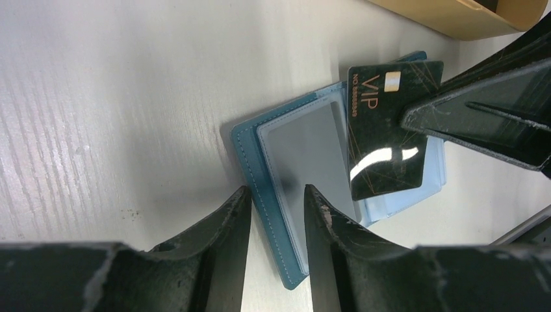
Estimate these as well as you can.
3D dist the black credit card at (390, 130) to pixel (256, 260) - 111 mm
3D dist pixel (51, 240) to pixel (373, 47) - 197 mm
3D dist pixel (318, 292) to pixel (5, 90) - 131 mm
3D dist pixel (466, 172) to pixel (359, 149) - 151 mm
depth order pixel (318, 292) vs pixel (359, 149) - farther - Pixel (359, 149)
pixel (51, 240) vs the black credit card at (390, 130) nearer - Pixel (51, 240)
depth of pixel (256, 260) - 161 mm
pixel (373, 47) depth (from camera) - 180 mm
